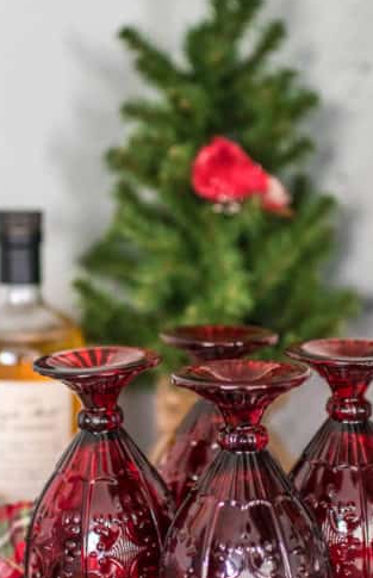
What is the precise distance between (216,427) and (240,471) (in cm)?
14

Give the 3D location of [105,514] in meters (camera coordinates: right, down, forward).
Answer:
(-0.05, 0.13, 0.74)

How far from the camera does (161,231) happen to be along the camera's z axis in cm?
105

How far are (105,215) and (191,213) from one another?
189 millimetres

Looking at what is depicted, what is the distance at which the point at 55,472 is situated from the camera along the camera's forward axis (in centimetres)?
77

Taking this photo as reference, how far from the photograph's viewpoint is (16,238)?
3.30 feet

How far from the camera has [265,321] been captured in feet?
3.55

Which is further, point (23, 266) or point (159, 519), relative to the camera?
point (23, 266)

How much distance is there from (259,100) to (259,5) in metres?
0.10

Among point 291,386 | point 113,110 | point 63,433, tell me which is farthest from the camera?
point 113,110

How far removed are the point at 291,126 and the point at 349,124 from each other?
77 millimetres

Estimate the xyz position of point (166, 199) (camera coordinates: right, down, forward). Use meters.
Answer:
(-0.02, -0.08, 1.06)

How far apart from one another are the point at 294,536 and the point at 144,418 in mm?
620

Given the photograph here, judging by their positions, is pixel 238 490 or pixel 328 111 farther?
pixel 328 111

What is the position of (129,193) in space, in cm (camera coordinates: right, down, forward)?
(-5, -9, 113)

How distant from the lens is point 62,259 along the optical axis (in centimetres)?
120

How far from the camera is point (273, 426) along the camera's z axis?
1267 mm

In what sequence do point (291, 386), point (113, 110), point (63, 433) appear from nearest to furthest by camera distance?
point (291, 386) < point (63, 433) < point (113, 110)

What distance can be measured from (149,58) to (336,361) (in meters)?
0.45

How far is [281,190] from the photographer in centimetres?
106

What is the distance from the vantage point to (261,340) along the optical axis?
852 millimetres

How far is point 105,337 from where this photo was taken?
1.12m
